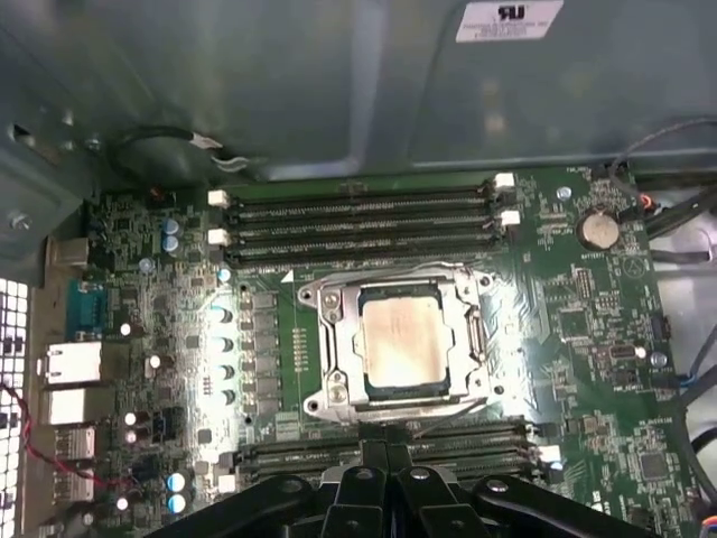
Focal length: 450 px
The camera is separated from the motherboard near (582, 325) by 23.6 cm.
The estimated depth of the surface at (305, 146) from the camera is 21.7 cm.
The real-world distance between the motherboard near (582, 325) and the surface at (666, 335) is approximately 4.4 cm.
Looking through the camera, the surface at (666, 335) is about 23.4 cm away.
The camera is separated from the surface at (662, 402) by 23.0 cm.
